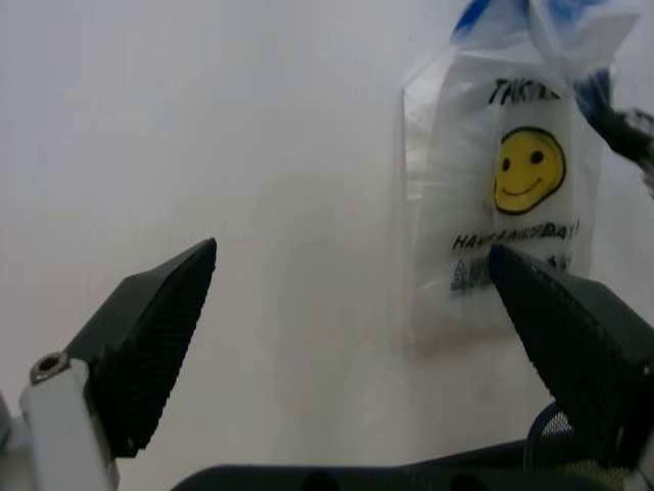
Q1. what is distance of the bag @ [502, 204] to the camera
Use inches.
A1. 18.0 inches

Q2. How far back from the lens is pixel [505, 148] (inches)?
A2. 17.6 inches

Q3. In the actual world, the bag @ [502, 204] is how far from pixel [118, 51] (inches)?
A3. 20.3 inches

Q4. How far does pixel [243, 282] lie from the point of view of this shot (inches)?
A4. 18.3 inches

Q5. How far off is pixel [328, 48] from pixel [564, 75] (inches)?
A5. 12.4 inches

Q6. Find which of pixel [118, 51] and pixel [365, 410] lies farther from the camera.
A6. pixel [365, 410]

